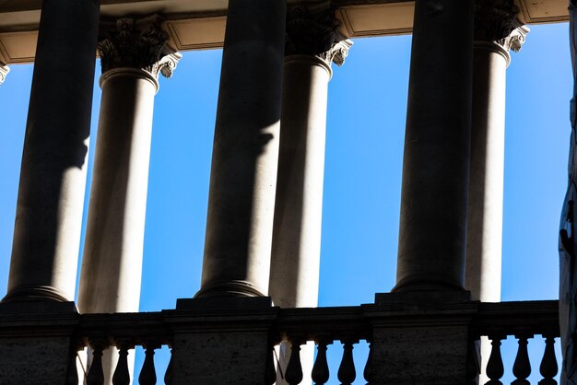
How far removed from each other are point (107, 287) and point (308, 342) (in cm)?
631

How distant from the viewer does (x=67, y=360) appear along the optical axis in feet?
182

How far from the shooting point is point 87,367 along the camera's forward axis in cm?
5875

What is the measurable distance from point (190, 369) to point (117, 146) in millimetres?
12382

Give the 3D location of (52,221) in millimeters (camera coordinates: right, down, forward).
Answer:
(-6195, 761, 57000)

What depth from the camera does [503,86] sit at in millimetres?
63469

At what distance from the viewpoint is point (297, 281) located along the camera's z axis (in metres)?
62.0

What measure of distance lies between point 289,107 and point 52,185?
374 inches

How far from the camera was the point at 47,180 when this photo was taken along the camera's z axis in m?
57.4

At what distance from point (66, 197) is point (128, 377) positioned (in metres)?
5.47

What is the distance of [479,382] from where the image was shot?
183 feet

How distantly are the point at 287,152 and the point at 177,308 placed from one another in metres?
9.83

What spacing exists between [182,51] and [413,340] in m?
18.6

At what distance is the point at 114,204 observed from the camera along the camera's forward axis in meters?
64.0

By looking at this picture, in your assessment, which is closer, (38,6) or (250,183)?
(250,183)

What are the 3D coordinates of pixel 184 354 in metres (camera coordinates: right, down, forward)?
(-2.59, 4.05, 54.44)

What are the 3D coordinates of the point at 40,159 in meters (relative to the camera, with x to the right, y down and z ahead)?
(-6.59, -0.87, 57.75)

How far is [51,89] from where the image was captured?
5894 cm

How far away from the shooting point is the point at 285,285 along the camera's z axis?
61938mm

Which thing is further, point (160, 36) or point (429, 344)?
point (160, 36)

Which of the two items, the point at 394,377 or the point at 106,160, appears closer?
the point at 394,377
